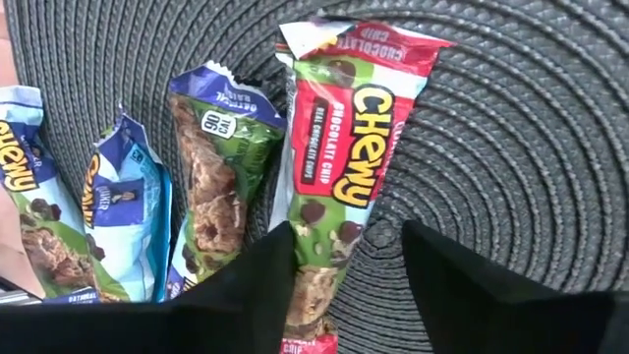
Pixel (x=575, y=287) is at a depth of 10.1 centimetres.
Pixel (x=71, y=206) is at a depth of 17.2 centimetres.
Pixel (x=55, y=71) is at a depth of 15.7 centimetres.
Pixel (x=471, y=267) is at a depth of 6.9 centimetres.
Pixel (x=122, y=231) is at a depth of 13.5 centimetres.
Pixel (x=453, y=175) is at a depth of 10.2 centimetres.
